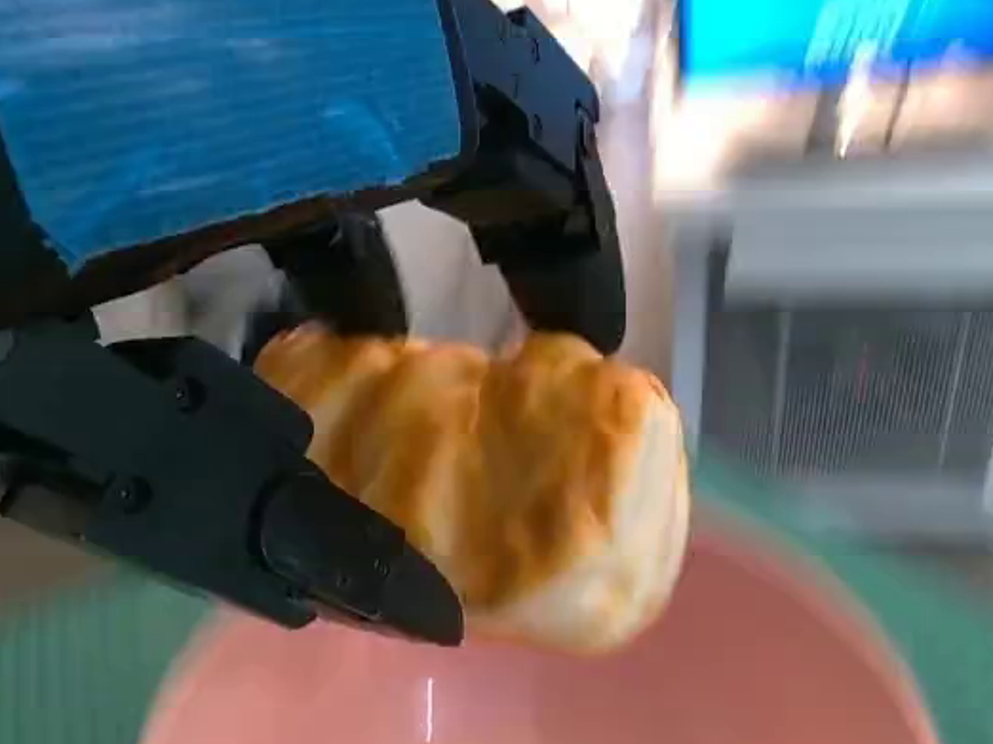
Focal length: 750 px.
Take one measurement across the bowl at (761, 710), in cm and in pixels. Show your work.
Real size ≈ 20.3 cm
Edges: (168, 680), (910, 680)
Size in pixels = 910 - 168 = 742 px
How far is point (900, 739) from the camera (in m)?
0.19
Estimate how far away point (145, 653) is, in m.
0.37
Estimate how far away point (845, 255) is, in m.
0.92
